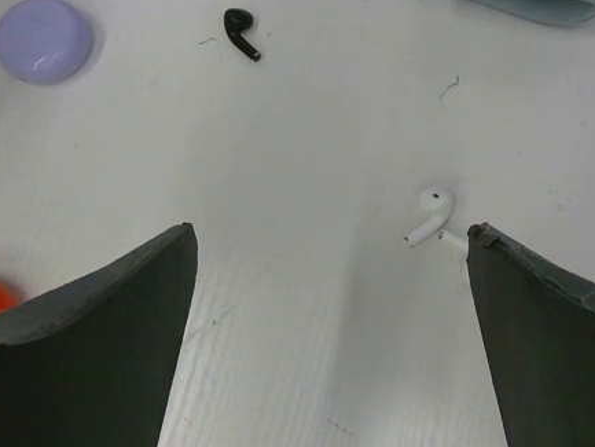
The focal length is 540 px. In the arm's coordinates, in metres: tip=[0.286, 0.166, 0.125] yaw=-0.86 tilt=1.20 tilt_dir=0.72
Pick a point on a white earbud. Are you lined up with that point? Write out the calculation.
White earbud: at (437, 201)
Going straight down, the gripper lands at: (342, 283)
Gap right in the picture ≈ 0.047 m
Gap up in the picture ≈ 0.038 m
Picture right, in the arm's axes = (cos(yaw), sin(yaw)) = (cos(-0.86), sin(-0.86)) = (0.652, -0.758)
Picture up, in the arm's axes = (-sin(yaw), cos(yaw)) = (0.758, 0.652)
Move = gap right * picture right + gap up * picture up = 0.047 * (0.652, -0.758) + 0.038 * (0.758, 0.652) = (0.059, -0.011) m
Goal = tip + move = (0.286, 0.166) + (0.059, -0.011) = (0.345, 0.155) m
Distance to move = sqrt(0.059^2 + (-0.011)^2) = 0.060 m
Lined up (within 0.02 m)? 0.060 >= 0.02, so no
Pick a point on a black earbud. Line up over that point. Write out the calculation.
Black earbud: at (238, 21)
Going straight down, the gripper lands at: (342, 283)
Gap right in the picture ≈ -0.054 m
Gap up in the picture ≈ 0.139 m
Picture right, in the arm's axes = (cos(yaw), sin(yaw)) = (cos(-0.86), sin(-0.86)) = (0.652, -0.758)
Picture up, in the arm's axes = (-sin(yaw), cos(yaw)) = (0.758, 0.652)
Move = gap right * picture right + gap up * picture up = -0.054 * (0.652, -0.758) + 0.139 * (0.758, 0.652) = (0.070, 0.132) m
Goal = tip + move = (0.286, 0.166) + (0.070, 0.132) = (0.356, 0.298) m
Distance to move = sqrt(0.070^2 + 0.132^2) = 0.149 m
Already lined up (within 0.02 m)? 0.149 >= 0.02, so no
